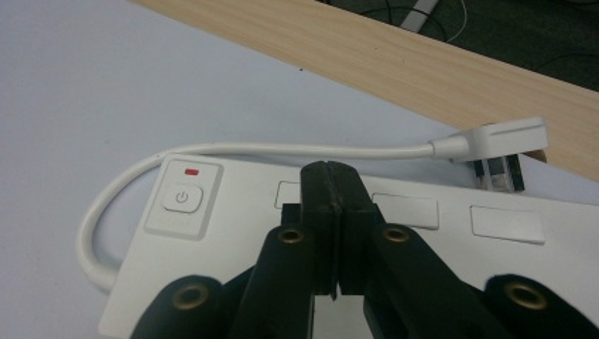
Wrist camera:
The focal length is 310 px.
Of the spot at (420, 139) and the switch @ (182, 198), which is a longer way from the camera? spot at (420, 139)
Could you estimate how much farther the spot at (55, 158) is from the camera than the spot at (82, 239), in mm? 32
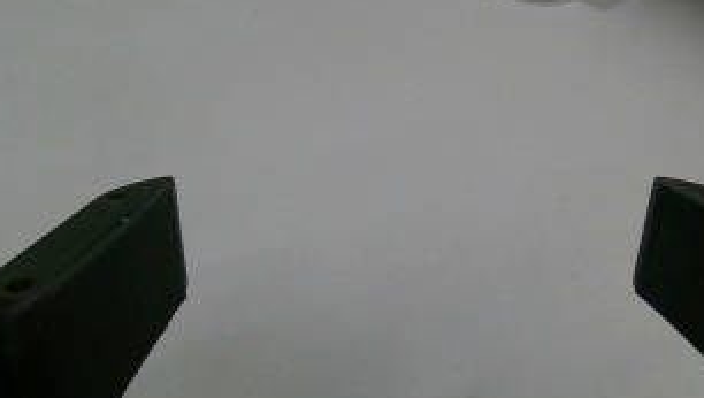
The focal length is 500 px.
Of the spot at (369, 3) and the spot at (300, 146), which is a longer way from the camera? spot at (369, 3)
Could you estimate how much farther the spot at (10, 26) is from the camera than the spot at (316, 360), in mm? 87
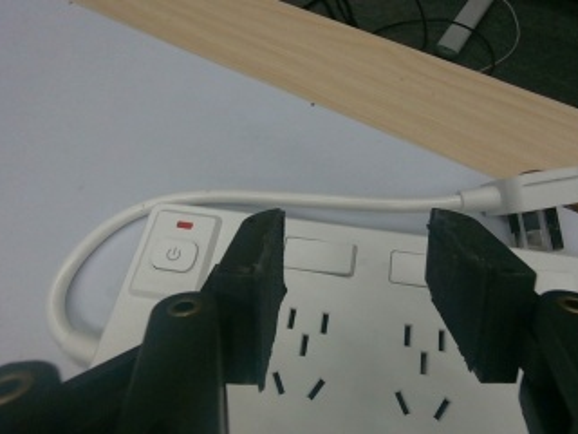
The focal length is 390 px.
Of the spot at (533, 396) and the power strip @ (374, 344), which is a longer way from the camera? power strip @ (374, 344)
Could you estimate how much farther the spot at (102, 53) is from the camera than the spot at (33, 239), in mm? 63
